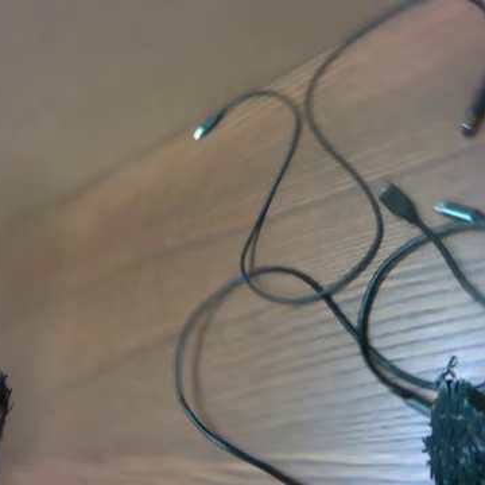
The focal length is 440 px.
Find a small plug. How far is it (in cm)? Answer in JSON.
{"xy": [396, 201], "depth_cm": 34.5}
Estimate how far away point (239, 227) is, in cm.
44.0
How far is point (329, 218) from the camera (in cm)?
37.8
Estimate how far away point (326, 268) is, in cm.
36.4
